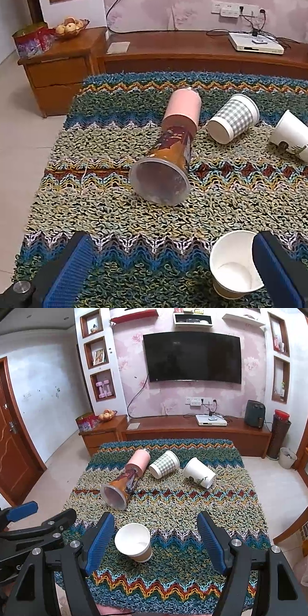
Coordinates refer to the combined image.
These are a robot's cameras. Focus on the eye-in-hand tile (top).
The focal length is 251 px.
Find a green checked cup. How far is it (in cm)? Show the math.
Location: (233, 118)
Edges: (220, 108), (244, 132)
Apparent span = √((244 - 220)² + (132 - 108)²) = 34 px
Real span ≈ 6.2 cm
Distance from the camera = focal length × real span / apparent span = 251 × 6.2 / 34 = 45.8 cm
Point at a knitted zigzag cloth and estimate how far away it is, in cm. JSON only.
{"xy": [210, 198], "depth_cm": 39.4}
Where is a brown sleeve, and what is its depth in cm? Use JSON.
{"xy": [234, 269], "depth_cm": 30.6}
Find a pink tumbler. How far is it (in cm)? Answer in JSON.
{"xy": [182, 106], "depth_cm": 44.6}
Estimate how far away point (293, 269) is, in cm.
8.3
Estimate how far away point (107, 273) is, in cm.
32.1
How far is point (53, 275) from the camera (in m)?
0.081
